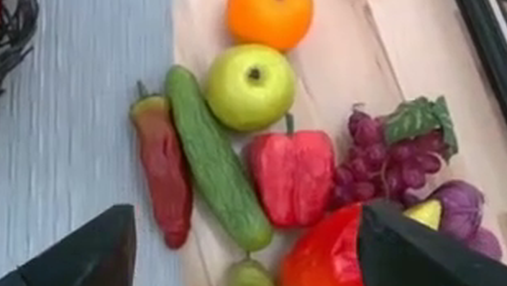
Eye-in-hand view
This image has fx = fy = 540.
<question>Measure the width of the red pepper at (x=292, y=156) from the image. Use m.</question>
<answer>0.063</answer>
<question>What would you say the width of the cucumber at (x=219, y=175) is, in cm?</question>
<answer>3.7</answer>
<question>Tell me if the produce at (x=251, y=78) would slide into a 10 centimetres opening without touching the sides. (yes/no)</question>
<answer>Yes.</answer>
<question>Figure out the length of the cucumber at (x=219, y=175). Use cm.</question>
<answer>16.4</answer>
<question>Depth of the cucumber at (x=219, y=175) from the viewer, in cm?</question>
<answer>42.9</answer>
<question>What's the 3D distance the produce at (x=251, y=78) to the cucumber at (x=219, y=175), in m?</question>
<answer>0.082</answer>
